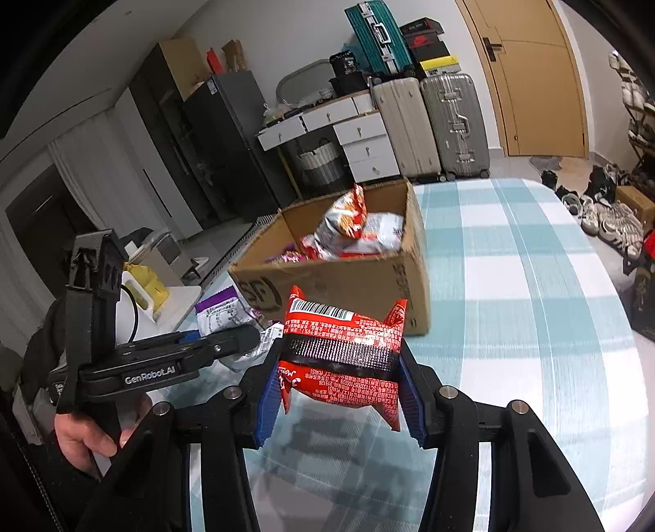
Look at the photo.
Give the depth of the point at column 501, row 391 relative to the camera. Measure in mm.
Depth: 173 millimetres.
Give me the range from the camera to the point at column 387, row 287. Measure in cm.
Close to 21.5 centimetres.
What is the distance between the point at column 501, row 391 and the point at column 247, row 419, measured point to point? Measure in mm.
roughly 209 millimetres
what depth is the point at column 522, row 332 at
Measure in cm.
20.4 centimetres, roughly.
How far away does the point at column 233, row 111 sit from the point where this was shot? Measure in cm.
Looks like 168.9 centimetres.
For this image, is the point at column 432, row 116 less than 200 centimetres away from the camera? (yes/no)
Yes
